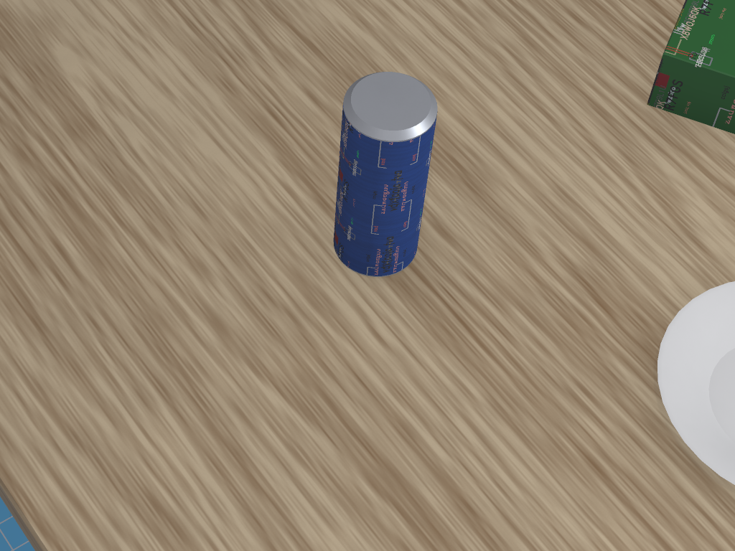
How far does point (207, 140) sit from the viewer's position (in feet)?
3.092

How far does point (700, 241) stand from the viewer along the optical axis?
0.917m

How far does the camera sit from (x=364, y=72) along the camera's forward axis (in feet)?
3.245

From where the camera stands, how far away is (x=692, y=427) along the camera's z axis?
2.672 ft

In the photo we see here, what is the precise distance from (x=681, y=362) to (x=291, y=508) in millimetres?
248

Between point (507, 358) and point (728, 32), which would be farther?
point (728, 32)

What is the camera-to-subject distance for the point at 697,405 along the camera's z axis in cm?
83.1

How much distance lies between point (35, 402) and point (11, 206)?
148 millimetres

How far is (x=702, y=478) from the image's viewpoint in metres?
0.813

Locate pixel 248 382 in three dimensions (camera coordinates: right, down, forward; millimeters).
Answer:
(-70, 63, 832)

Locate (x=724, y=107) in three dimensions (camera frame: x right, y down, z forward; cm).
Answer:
(24.2, -11.4, 96.1)

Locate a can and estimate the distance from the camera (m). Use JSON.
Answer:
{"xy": [382, 171], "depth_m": 0.799}

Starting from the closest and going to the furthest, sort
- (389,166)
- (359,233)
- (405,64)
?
(389,166) < (359,233) < (405,64)

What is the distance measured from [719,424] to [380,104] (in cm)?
27.3

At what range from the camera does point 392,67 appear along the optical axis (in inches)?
39.11

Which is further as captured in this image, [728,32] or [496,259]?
[728,32]

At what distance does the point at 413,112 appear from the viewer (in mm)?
786
